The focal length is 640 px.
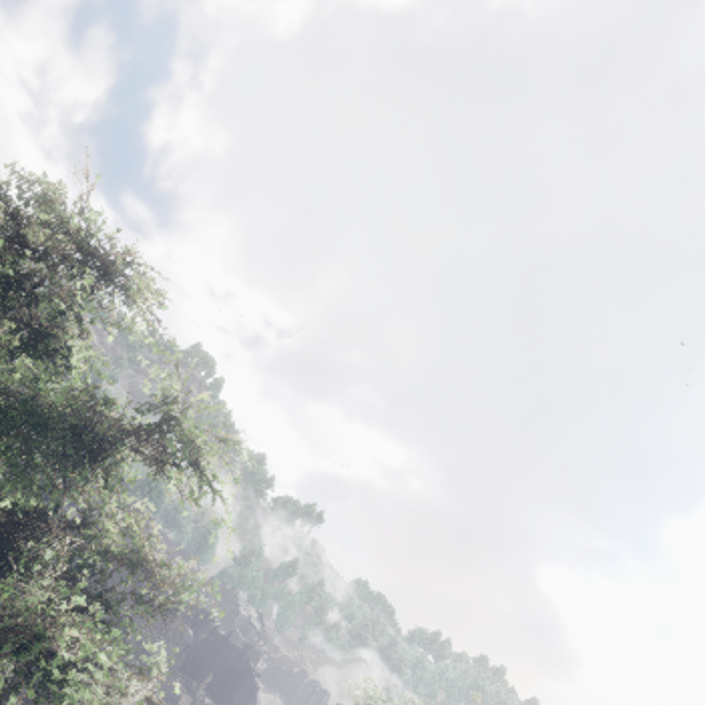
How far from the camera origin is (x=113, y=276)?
5.96 meters

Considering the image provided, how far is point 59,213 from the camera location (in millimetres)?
5676

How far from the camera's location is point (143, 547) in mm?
7368

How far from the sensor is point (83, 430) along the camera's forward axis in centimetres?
532

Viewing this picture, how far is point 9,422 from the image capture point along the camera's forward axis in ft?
17.2

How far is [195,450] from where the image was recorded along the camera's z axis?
223 inches

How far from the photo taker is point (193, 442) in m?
5.76

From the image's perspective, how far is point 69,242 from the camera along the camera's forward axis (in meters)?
5.72
